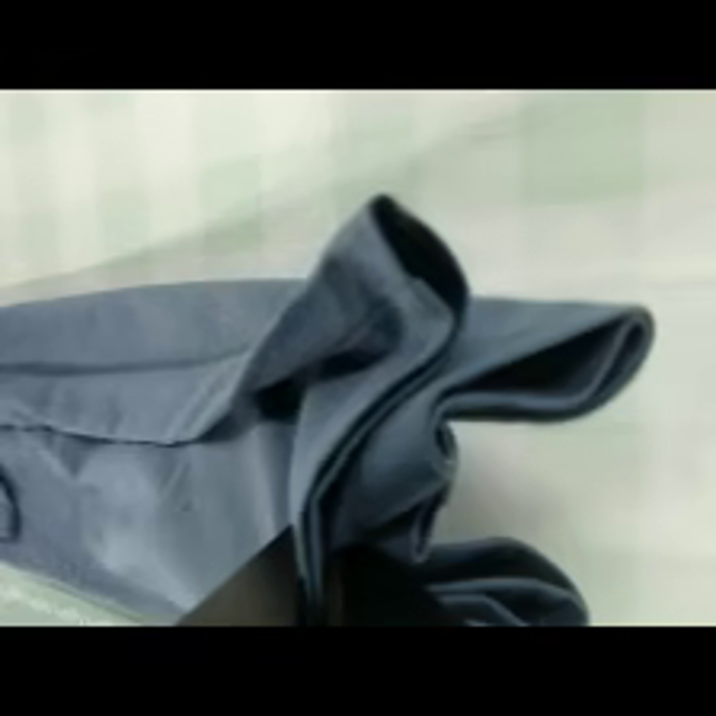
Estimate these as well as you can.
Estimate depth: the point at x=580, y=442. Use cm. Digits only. 26.0
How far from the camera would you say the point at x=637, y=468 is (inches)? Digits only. 9.8
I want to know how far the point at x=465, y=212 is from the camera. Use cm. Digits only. 26.6
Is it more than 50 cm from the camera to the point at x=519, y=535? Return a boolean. False
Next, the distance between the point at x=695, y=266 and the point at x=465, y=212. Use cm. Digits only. 7.9
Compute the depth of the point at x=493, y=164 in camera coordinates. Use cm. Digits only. 25.5
